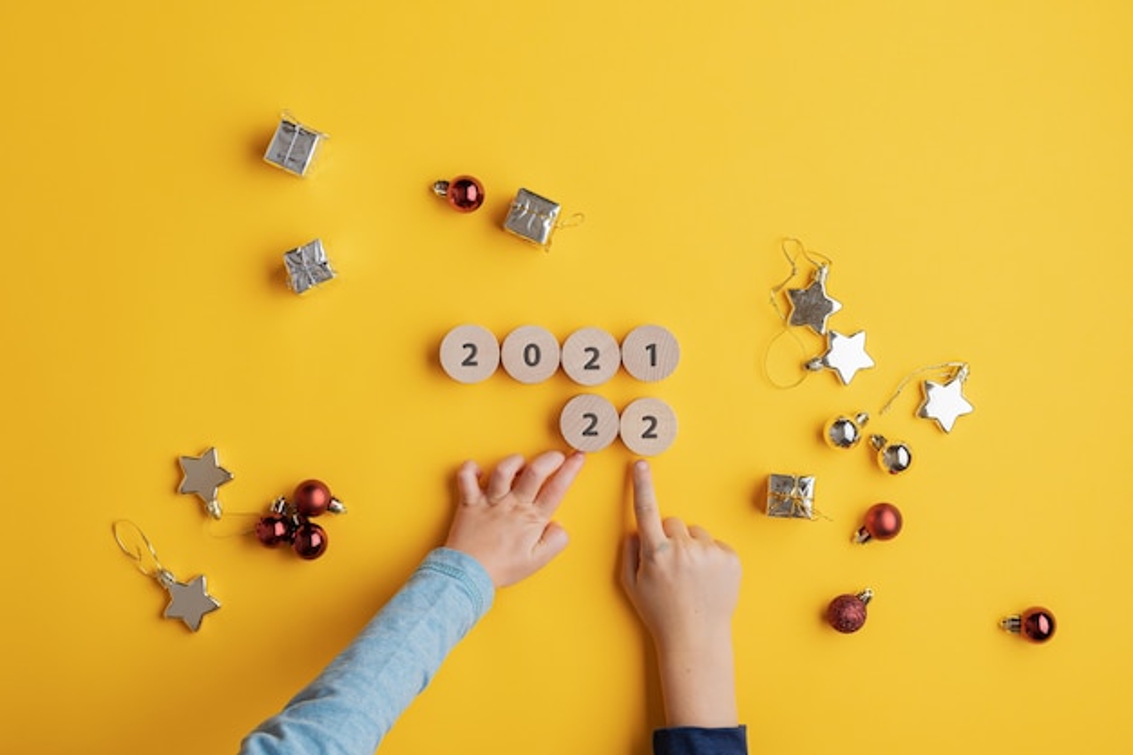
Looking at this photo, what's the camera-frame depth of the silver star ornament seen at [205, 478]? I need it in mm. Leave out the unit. 776
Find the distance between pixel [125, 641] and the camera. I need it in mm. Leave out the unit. 782
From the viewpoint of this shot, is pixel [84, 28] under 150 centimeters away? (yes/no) Yes.
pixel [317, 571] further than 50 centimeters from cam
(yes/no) Yes.
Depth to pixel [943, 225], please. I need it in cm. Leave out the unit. 80.8
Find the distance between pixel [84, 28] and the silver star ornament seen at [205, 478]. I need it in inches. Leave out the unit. 10.6
